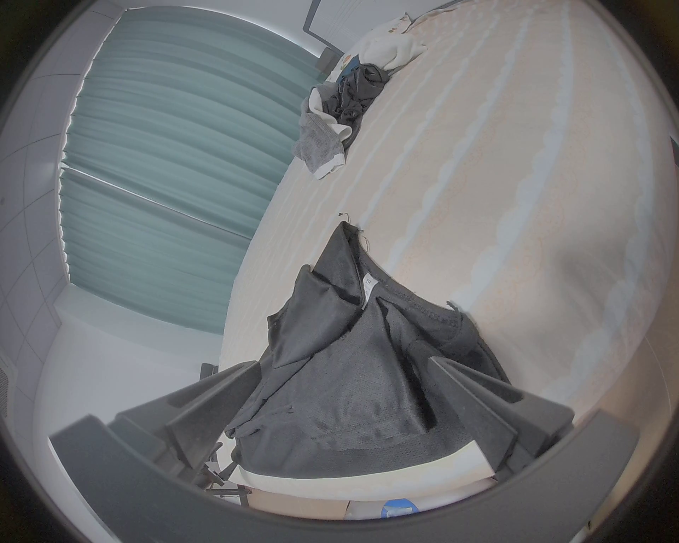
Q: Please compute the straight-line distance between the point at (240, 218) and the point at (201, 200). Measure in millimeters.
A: Best guess: 403 millimeters.
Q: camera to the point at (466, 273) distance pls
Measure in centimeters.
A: The depth is 10.4 centimeters.
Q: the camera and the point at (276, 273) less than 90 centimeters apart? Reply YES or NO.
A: YES
